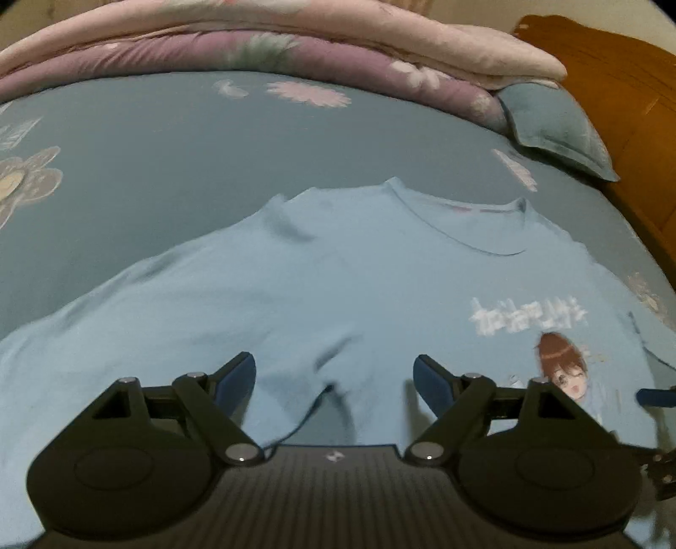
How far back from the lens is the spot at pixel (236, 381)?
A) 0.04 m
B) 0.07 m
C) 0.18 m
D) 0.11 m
D
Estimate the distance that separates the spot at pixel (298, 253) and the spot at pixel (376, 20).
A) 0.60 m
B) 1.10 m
A
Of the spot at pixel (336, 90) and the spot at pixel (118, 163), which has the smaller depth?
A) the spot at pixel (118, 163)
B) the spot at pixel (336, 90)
A
